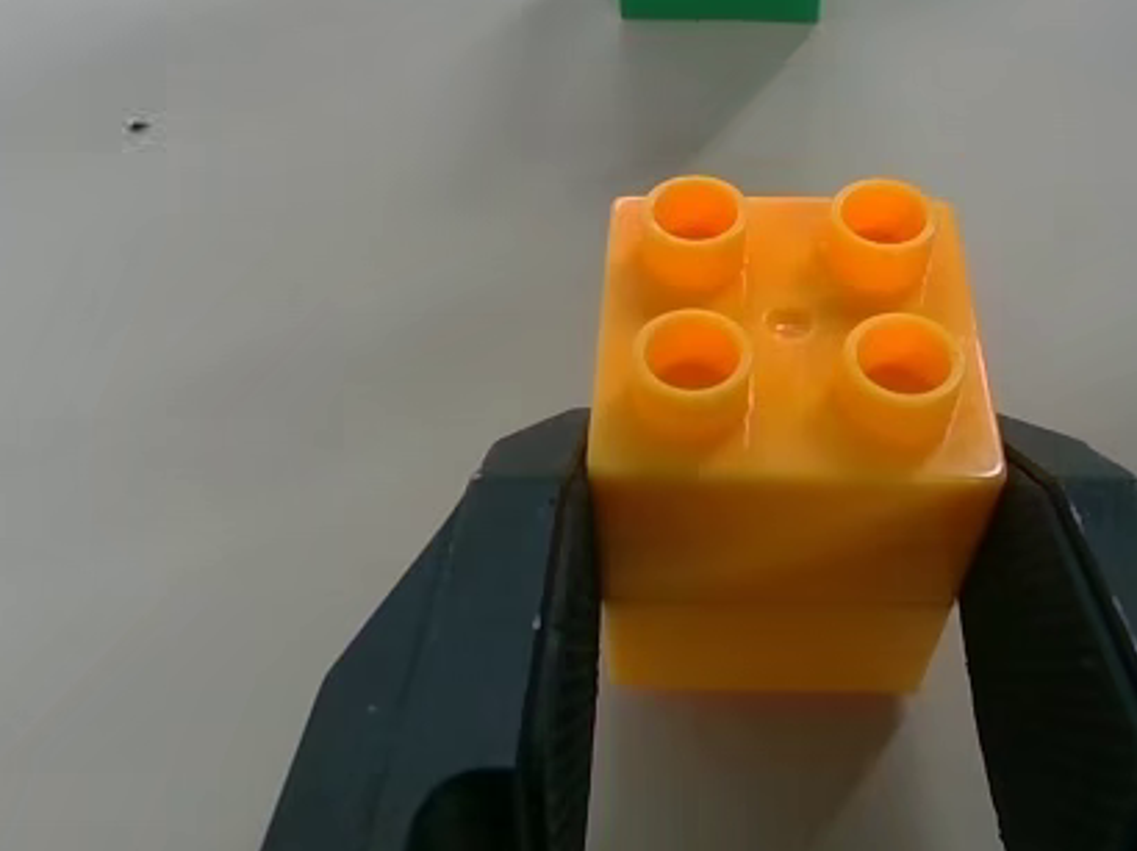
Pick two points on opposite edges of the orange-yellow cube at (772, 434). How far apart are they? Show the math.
True span ≈ 3.0 cm
Edges: (592, 432), (997, 438)
Span in the image = √((997 − 592)² + (438 − 432)²) = 405 px
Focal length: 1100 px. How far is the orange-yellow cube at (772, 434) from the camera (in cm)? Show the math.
Distance from the camera = focal length × true span ÷ span in the image = 1100 × 3.0 ÷ 405 = 8.1 cm
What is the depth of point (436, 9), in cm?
16.9
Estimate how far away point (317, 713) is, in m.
0.062
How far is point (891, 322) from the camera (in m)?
0.082
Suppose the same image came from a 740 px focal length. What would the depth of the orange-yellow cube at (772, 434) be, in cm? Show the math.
Distance from the camera = focal length × true span ÷ span in the image = 740 × 3.0 ÷ 405 = 5.5 cm
